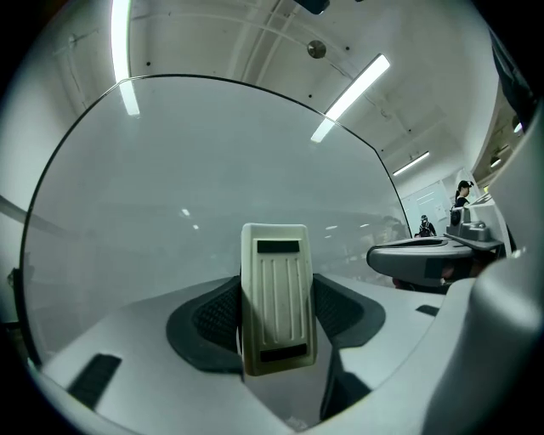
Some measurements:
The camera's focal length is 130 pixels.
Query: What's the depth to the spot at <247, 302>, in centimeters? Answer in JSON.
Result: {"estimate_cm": 7.5}
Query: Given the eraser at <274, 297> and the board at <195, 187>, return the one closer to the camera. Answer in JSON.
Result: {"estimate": "eraser"}
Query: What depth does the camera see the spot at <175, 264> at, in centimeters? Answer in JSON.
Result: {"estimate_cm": 11.2}
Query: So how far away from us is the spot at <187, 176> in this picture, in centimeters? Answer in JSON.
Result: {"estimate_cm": 14.8}
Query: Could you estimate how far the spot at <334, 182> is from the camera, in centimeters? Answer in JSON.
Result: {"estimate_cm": 27.5}
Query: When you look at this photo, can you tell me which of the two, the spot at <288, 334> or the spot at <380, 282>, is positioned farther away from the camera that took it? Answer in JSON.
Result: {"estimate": "spot at <380, 282>"}
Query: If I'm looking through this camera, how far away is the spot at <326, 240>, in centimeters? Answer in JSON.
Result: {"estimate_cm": 20.3}
